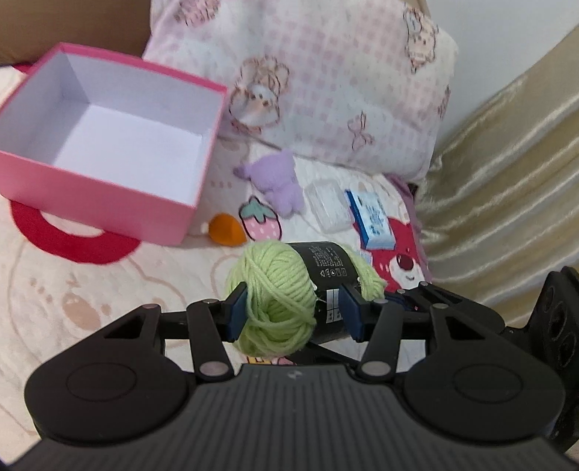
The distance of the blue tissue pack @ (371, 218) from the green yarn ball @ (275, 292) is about 40.6 cm.
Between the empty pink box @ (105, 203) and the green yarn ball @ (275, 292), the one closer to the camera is the green yarn ball.
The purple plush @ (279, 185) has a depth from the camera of 40.9 cm.
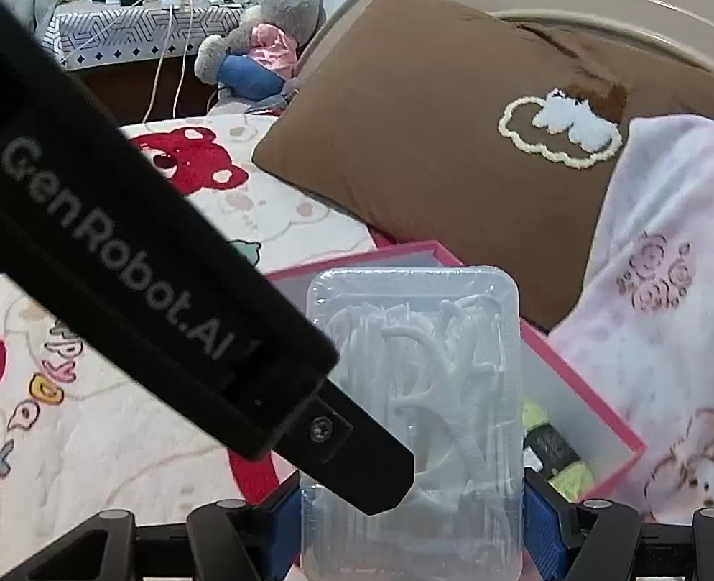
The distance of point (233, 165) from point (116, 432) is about 52.1 cm.
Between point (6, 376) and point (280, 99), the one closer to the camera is point (6, 376).
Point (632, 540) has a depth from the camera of 7.4 cm.
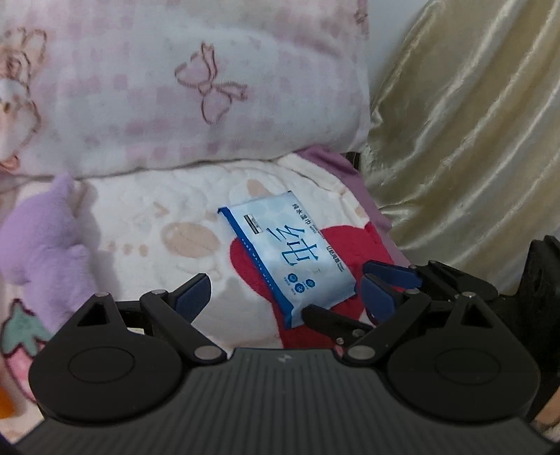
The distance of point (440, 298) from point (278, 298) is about 12.9 cm.
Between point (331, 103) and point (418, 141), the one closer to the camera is point (331, 103).
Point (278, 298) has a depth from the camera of 19.5 cm.
